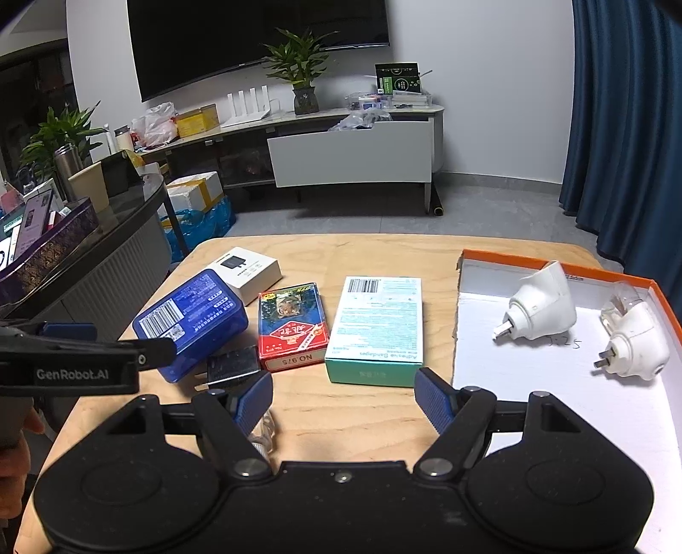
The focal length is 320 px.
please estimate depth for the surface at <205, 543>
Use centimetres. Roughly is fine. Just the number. 4
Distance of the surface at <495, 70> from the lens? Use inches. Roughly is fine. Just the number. 41
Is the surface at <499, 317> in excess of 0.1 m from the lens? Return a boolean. True
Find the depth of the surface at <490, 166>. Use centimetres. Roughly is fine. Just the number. 141
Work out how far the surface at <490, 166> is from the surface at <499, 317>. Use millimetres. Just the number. 1477
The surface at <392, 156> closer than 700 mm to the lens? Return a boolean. False
